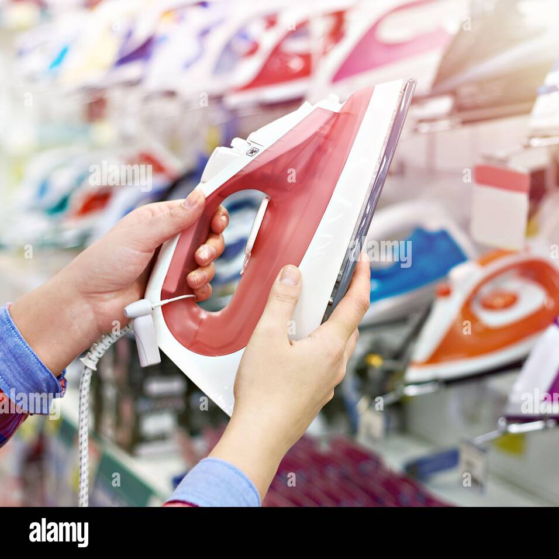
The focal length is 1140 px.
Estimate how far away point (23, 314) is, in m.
1.072
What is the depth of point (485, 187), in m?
1.181
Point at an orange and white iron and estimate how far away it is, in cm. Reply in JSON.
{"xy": [491, 316], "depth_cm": 138.3}
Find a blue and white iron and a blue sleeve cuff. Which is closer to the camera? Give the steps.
Blue and white iron: at (412, 256), depth ≈ 144.4 cm
Blue sleeve cuff: at (216, 486), depth ≈ 88.7 cm
Comparison: 88.7 < 144.4
Closer: blue sleeve cuff
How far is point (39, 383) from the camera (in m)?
1.064
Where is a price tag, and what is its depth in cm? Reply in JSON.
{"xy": [500, 207], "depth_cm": 116.7}
